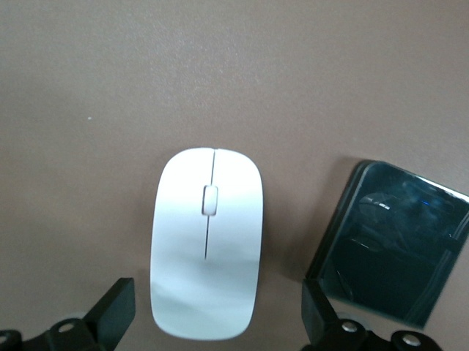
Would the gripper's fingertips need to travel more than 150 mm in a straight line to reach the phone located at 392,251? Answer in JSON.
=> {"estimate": false}
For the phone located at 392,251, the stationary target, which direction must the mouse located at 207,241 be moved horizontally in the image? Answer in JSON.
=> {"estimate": "right"}
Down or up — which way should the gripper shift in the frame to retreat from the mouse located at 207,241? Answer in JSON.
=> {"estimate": "down"}
